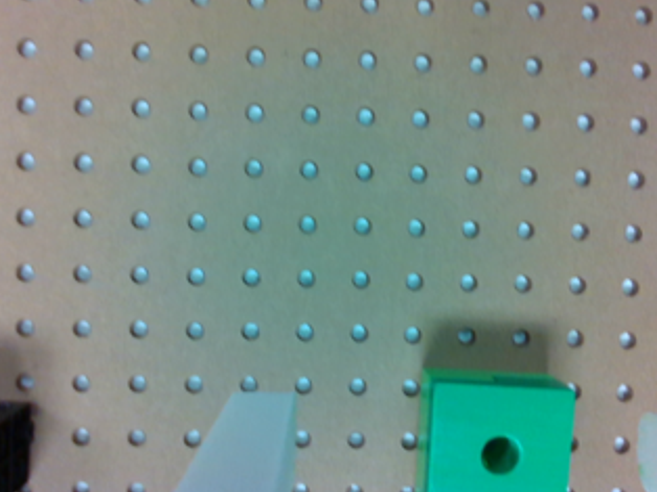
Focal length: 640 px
Query: Please tell me the depth of the surface at x=421, y=352 as seen from the camera. I need it in millimeters. Roughly is fine. Write numbers in words.
Result: three hundred two millimetres
Query: how about the surface at x=149, y=430, is it farther than 200 millimetres from the camera
Result: yes
Query: Please tell me the depth of the surface at x=429, y=120 as seen from the camera. I need it in millimeters. Roughly is fine. Write numbers in words.
Result: two hundred ninety-six millimetres
Query: Tell me the distance from the camera to the surface at x=538, y=246. I need it in millimeters. Roughly is fine. Write numbers in words.
Result: three hundred one millimetres
